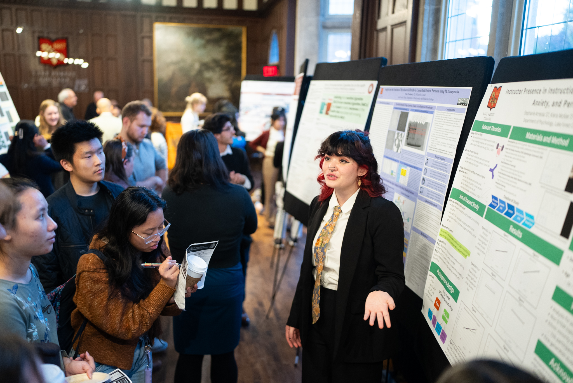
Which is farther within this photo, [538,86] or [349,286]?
[349,286]

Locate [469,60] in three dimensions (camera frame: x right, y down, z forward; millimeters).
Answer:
(673, -484, 1535)

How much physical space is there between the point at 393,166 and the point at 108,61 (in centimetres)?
1162

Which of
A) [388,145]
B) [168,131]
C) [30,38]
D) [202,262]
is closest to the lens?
[202,262]

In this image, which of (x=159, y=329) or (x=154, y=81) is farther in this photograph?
(x=154, y=81)

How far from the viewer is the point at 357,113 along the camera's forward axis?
98.5 inches

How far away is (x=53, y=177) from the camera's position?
384 centimetres

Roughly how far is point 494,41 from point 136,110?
2.57 meters

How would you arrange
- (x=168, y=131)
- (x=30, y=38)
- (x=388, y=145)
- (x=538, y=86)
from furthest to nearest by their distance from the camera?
(x=30, y=38) → (x=168, y=131) → (x=388, y=145) → (x=538, y=86)

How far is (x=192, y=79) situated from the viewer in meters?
12.3

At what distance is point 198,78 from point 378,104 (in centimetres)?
1095

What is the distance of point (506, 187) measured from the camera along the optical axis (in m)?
1.09

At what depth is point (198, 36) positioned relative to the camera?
477 inches

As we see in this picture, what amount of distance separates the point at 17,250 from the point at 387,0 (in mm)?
3419

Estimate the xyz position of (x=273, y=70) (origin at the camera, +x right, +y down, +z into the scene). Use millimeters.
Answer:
(-237, -2249, 7750)

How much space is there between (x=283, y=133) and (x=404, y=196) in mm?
4322

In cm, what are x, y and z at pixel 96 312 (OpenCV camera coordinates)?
(-72, 45, 157)

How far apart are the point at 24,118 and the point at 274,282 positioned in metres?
10.6

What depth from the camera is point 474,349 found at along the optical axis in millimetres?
1135

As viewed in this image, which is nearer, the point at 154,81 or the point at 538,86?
the point at 538,86

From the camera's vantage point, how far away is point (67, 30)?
11172mm

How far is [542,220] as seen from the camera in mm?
913

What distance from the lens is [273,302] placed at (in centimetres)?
403
